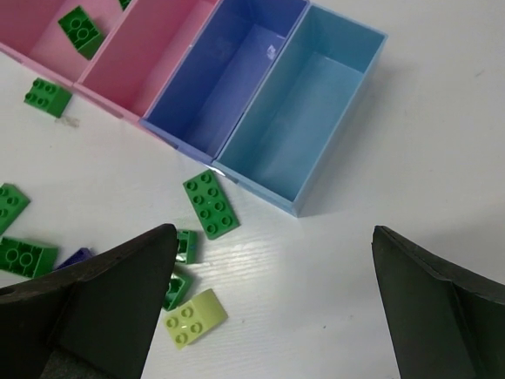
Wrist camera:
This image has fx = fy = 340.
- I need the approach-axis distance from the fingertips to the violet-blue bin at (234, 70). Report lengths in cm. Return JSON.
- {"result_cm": 25}
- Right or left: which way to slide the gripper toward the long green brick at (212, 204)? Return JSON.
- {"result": "left"}
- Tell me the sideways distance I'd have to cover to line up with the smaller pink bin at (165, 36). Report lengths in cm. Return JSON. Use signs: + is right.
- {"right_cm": -13}
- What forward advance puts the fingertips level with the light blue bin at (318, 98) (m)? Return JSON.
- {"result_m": 0.22}
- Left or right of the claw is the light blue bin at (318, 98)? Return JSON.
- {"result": "right"}
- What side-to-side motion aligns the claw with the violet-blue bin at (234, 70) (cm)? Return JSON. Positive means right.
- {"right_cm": -5}
